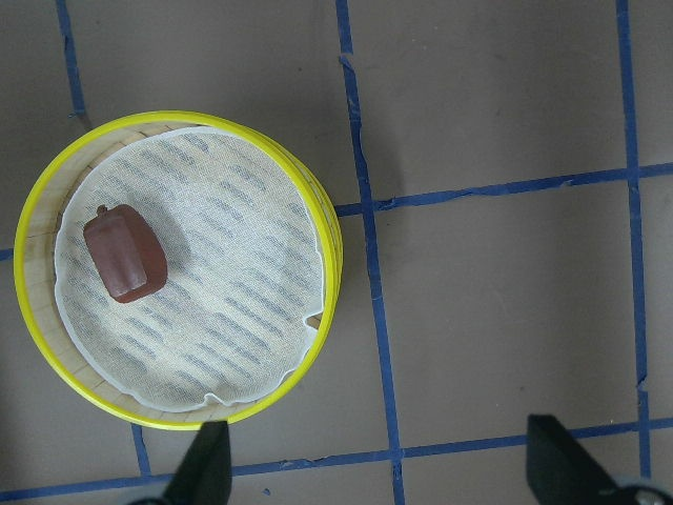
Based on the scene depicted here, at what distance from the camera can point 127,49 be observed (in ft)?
1.395

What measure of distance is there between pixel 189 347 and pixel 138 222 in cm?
10.1

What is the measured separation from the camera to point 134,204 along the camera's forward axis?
351 millimetres

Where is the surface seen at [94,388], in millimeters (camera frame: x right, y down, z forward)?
(-172, 96, 344)

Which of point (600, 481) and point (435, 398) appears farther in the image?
point (435, 398)

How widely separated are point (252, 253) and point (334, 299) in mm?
74

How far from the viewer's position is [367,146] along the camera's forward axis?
431mm

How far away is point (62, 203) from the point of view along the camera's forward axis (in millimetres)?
348

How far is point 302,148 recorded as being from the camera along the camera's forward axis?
0.433m

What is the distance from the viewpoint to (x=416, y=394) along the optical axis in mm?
460

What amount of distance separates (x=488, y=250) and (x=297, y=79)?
227 millimetres

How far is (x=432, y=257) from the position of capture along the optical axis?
0.442 meters

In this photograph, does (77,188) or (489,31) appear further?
(489,31)

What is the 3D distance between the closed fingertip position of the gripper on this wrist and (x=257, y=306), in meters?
0.216

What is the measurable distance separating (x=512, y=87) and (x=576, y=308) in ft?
0.676

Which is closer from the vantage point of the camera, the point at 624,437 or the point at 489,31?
the point at 489,31

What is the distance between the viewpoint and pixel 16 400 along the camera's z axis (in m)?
0.470

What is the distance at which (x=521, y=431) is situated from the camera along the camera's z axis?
1.516ft

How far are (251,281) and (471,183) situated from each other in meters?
0.212

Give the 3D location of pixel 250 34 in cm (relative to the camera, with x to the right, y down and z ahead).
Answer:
(-7.6, -18.8, 42.1)

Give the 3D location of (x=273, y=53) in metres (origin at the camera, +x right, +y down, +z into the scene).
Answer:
(-0.056, -0.172, 0.423)

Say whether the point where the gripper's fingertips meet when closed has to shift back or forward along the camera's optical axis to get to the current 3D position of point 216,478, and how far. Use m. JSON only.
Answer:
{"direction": "back", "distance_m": 0.032}

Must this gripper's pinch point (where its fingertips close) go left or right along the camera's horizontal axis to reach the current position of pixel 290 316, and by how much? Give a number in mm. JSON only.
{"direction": "left", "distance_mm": 47}

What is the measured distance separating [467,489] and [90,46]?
1.751 feet

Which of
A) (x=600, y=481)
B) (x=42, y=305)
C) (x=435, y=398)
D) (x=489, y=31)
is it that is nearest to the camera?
(x=600, y=481)

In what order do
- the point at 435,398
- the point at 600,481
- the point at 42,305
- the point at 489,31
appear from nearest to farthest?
the point at 600,481 < the point at 42,305 < the point at 489,31 < the point at 435,398

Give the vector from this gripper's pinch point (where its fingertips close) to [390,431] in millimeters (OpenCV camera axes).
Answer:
(38, 113, 305)
